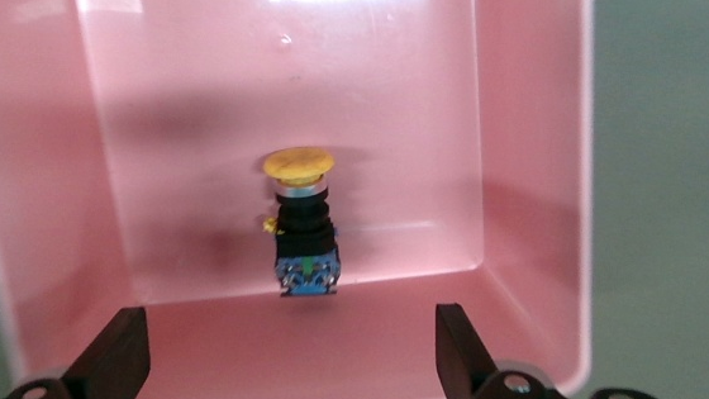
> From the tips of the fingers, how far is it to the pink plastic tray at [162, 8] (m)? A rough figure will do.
0.18 m
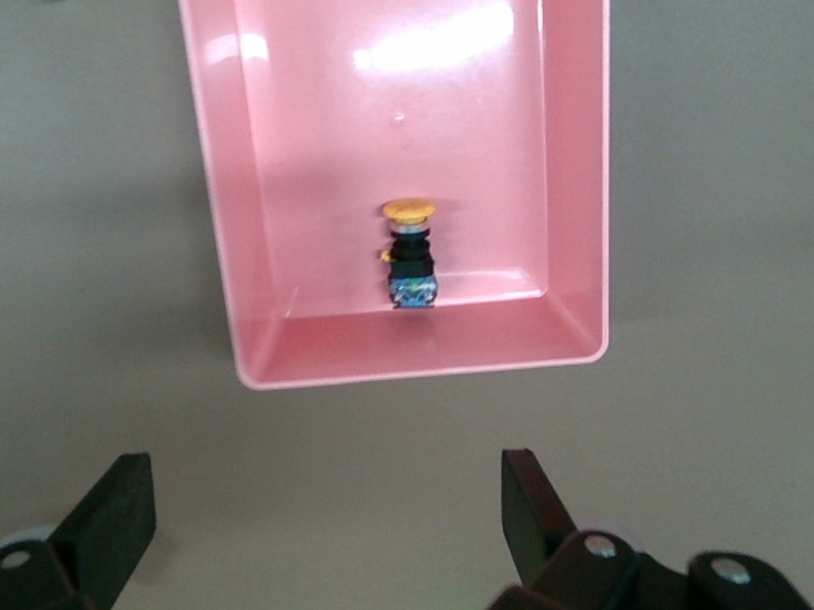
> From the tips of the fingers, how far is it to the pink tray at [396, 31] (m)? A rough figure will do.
0.34 m
